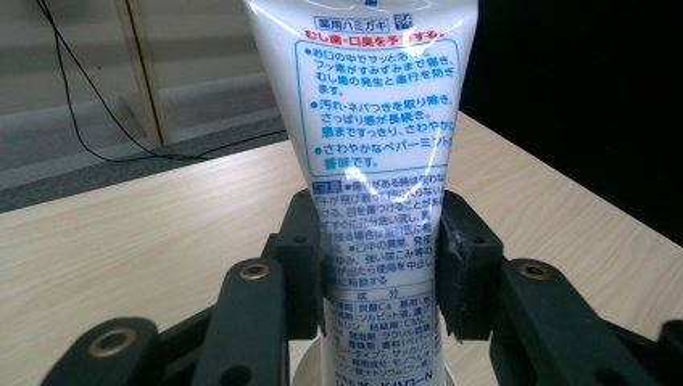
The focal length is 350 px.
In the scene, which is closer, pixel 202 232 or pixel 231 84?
pixel 202 232

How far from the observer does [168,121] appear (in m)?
1.454

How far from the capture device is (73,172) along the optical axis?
49.03 inches

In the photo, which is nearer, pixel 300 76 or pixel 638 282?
pixel 300 76

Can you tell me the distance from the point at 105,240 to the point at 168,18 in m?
1.117

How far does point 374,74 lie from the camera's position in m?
0.082

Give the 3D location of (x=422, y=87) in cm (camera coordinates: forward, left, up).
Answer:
(8.2, -2.0, 2.5)

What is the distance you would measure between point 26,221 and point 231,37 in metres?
1.192

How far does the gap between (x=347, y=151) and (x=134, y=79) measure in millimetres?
1366

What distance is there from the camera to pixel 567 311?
6.0 centimetres

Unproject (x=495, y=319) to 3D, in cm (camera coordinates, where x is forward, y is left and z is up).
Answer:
(7.6, -3.4, -2.8)

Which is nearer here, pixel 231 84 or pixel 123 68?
pixel 123 68

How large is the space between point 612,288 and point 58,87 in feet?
4.596

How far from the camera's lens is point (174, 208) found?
1.077ft

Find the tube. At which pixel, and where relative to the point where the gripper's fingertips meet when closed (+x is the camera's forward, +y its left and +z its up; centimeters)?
(379, 242), offset (-2.8, 0.1, -0.5)

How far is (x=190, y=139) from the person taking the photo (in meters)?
1.530

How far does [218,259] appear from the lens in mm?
294

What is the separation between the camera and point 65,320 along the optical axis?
0.788 ft
